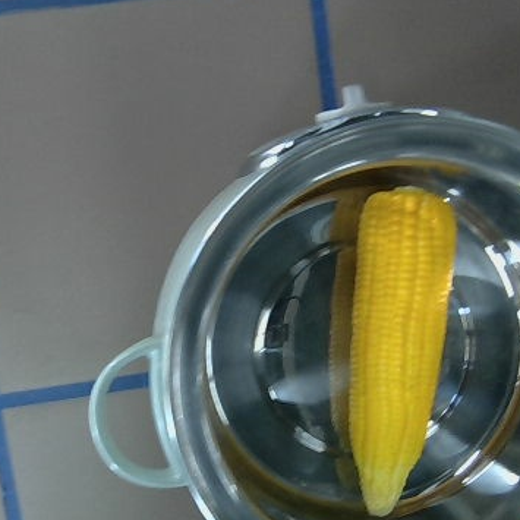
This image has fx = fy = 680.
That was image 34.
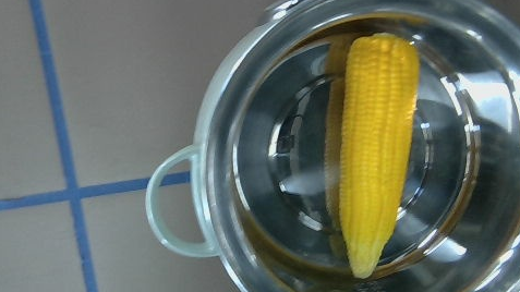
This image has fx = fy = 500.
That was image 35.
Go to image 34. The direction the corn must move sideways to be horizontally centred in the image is left.
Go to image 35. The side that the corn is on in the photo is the right.
